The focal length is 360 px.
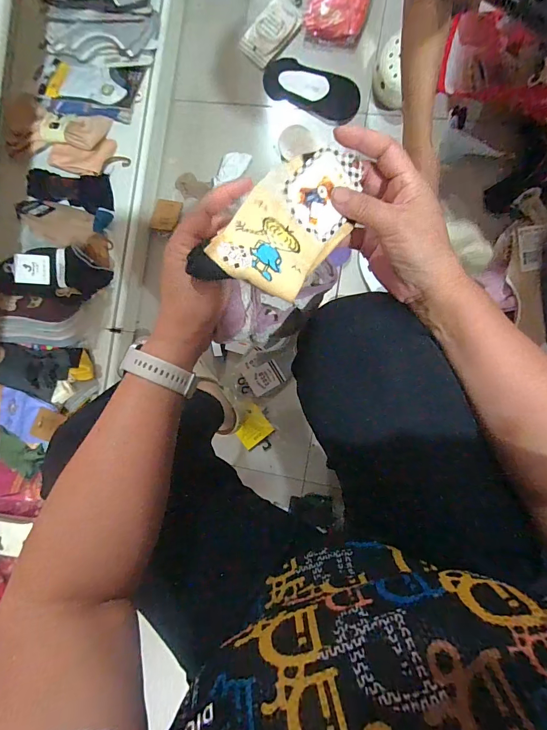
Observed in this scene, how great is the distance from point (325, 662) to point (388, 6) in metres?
1.12

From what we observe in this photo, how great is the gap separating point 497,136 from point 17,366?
1050mm

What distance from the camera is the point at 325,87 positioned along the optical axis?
797mm

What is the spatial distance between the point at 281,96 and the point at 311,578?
3.073 feet

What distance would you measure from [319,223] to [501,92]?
0.66 meters

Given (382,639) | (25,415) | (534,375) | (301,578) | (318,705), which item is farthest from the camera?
(25,415)

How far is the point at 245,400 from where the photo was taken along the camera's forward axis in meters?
0.81

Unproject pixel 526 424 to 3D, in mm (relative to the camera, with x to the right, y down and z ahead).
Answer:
(205, 48, 293)

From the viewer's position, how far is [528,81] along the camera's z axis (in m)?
0.63

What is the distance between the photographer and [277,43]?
2.630ft

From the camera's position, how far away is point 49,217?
0.71 m

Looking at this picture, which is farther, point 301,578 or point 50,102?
point 50,102

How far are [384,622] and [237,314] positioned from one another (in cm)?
25.0

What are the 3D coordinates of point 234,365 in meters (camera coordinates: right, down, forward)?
(-0.088, 0.002, 0.811)

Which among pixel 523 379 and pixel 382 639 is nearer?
pixel 382 639

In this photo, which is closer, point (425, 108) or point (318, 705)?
point (318, 705)

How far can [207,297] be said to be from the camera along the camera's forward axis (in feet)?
1.00

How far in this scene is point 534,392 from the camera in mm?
288

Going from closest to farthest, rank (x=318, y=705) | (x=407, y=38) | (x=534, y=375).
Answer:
(x=318, y=705), (x=534, y=375), (x=407, y=38)

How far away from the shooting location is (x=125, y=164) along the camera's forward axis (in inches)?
28.98

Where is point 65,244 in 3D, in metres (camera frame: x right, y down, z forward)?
(-0.413, -0.238, 0.721)

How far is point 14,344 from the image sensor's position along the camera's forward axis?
741 millimetres

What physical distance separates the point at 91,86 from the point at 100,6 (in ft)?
0.44
